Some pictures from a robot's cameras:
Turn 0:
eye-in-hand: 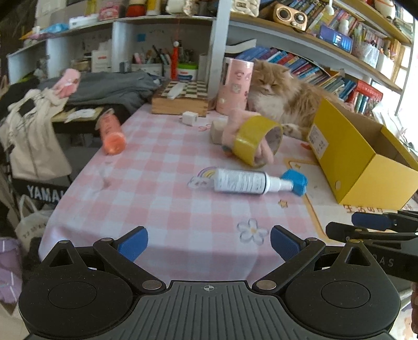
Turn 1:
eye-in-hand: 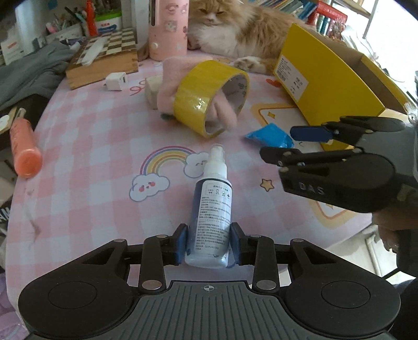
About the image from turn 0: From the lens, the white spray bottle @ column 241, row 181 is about 25 cm away.
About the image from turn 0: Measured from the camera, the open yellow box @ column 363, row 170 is 23 cm away.
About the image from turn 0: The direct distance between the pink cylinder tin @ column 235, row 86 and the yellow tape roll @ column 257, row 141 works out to 25 cm.
